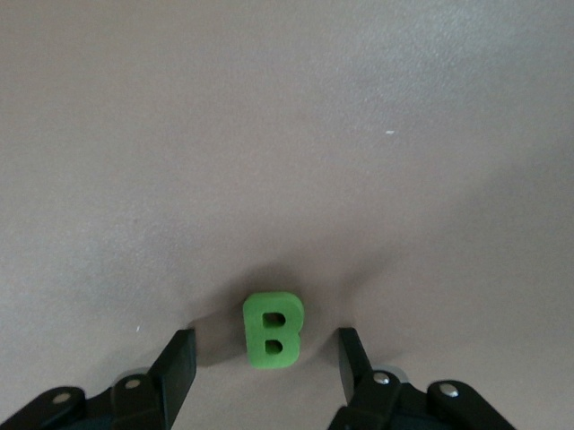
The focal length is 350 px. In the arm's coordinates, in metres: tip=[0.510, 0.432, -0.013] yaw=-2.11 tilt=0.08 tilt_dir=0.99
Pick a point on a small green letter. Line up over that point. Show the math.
Small green letter: pixel (273, 315)
Where the gripper would land: (266, 342)
Error right in the image ≈ 0.006 m
Error up in the image ≈ 0.020 m
Image right, in the arm's axes = (cos(yaw), sin(yaw)) = (cos(-2.11), sin(-2.11)) = (-0.513, -0.858)
Image up, in the arm's axes = (-sin(yaw), cos(yaw)) = (0.858, -0.513)
Move = error right · image right + error up · image up = 0.006 · (-0.513, -0.858) + 0.020 · (0.858, -0.513) = (0.014, -0.015) m
New position = tip + move = (0.510, 0.432) + (0.014, -0.015) = (0.524, 0.417) m
Distance to move = √(0.014² + (-0.015)²) = 0.021 m
Already lined up (within 0.02 m)? 0.021 ≥ 0.02, so no
